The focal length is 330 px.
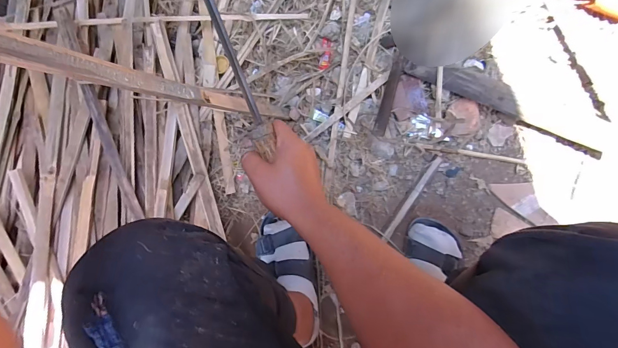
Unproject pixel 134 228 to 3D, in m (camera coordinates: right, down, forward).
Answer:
(-0.180, 0.056, 0.333)

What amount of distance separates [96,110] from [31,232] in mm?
258

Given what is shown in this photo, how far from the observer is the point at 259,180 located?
374 mm

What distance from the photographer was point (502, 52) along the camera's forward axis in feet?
2.123

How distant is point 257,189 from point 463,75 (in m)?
0.463

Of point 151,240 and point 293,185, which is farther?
point 293,185

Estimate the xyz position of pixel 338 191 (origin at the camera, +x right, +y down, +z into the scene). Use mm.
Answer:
(57, 35, 661)

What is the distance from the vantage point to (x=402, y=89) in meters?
0.653

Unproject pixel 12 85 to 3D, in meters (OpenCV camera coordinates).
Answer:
(-0.603, -0.180, 0.641)

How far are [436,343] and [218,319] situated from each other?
19.8cm

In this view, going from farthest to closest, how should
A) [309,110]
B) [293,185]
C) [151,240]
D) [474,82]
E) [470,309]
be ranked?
[309,110], [474,82], [293,185], [151,240], [470,309]

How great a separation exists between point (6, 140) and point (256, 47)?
54.8cm

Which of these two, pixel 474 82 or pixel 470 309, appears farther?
pixel 474 82

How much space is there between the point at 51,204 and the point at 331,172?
0.537m

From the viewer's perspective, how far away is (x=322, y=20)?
677 millimetres

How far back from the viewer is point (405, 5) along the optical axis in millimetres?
654

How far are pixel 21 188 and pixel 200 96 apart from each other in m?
0.478

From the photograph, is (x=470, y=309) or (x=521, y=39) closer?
(x=470, y=309)

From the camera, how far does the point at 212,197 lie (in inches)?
25.91

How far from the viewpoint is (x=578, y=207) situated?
63.7cm

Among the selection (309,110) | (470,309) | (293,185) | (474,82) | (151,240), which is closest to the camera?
(470,309)

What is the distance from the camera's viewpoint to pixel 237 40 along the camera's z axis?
71.6 centimetres

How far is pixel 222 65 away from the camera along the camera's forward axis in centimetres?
69.3
